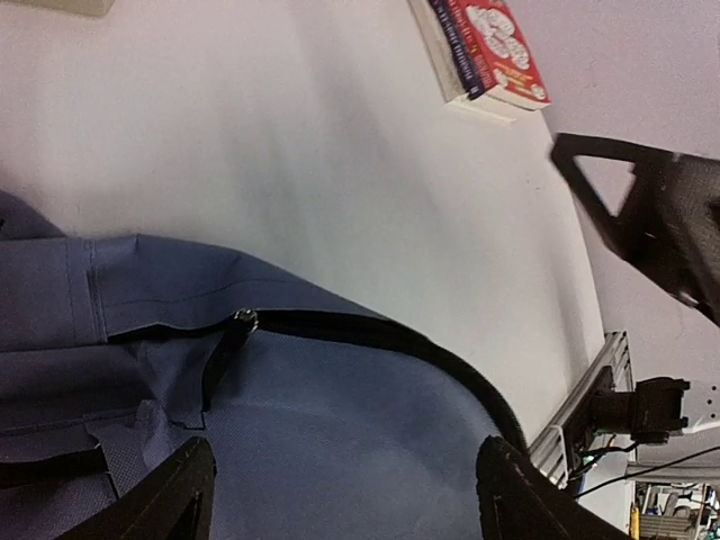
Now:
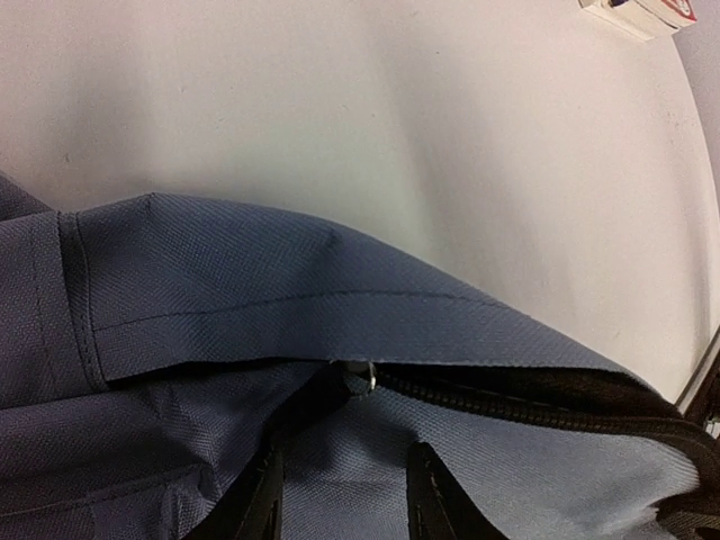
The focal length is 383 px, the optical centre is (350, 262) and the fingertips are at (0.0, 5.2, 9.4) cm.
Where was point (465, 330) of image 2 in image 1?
[297, 296]
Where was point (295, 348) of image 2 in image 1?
[214, 317]
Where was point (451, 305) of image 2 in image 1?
[291, 286]
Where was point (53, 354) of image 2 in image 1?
[76, 320]
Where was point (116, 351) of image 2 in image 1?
[115, 319]
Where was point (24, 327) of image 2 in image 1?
[59, 304]
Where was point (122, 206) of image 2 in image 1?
[117, 243]
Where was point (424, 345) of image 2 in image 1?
[278, 301]
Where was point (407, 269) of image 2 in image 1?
[272, 271]
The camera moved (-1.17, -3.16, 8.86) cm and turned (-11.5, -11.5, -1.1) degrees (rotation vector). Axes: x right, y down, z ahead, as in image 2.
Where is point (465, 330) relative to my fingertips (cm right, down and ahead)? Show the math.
In image 1: (297, 296)
Lens distortion: small
Without the rotation = (297, 296) rotated by (11.5, 11.5, 1.1) degrees = (375, 218)
Disparity in y = 218 − 330 = -112 px
Pixels from centre = 218 − 262 = -44 px
Depth = (focal length × move down − pixels from centre × move ahead) ÷ disparity = (383 × (-3.16) − (-44) × 8.86) ÷ (-112) = (-1210.28 − (-389.84)) ÷ (-112) = -820.44 ÷ (-112) = 7.3 cm
Right of the camera = (x − centre x) × depth ÷ focal length = (465 − 350) × 7.3 ÷ 383 = 2.2 cm
Down from the camera = (y − centre y) × depth ÷ focal length = (330 − 262) × 7.3 ÷ 383 = 1.3 cm
Offset = (right, down, depth) − fingertips = (2.2, 1.3, 7.3) − (0.0, 5.2, 9.4) = (2.2, -3.9, -2.1) cm
Between the fingers? no
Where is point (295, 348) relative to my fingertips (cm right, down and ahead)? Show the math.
In image 1: (214, 317)
Lens distortion: small
Without the rotation = (214, 317) rotated by (11.5, 11.5, 1.1) degrees = (296, 237)
Disparity in y = 237 − 348 = -111 px
Pixels from centre = 237 − 262 = -25 px
Depth = (focal length × move down − pixels from centre × move ahead) ÷ disparity = (383 × (-3.16) − (-25) × 8.86) ÷ (-111) = (-1210.28 − (-221.5)) ÷ (-111) = -988.78 ÷ (-111) = 8.9 cm
Right of the camera = (x − centre x) × depth ÷ focal length = (295 − 350) × 8.9 ÷ 383 = -1.3 cm
Down from the camera = (y − centre y) × depth ÷ focal length = (348 − 262) × 8.9 ÷ 383 = 2.0 cm
Offset = (right, down, depth) − fingertips = (-1.3, 2.0, 8.9) − (0.0, 5.2, 9.4) = (-1.3, -3.2, -0.5) cm
Between the fingers? no
